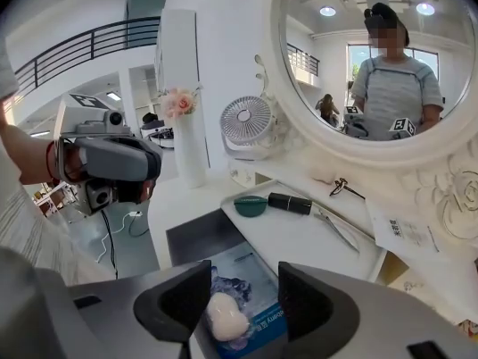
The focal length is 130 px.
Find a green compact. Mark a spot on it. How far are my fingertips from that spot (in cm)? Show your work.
Where the fingertips would meet: pixel (232, 260), depth ≈ 10.7 cm
Green compact: pixel (248, 205), depth ≈ 22.2 cm
Ahead = object depth - fingertip depth = 22.2 - 10.7 = 11.5 cm
Right of the fingertips ≈ 1.9 cm
Down from the fingertips ≈ -3.8 cm
Distance = sqrt(ahead^2 + right^2 + down^2) = sqrt(11.5^2 + 1.9^2 + (-3.8)^2) = 12.3 cm
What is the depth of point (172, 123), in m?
0.347
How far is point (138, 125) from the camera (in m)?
2.237
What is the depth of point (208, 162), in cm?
118.1
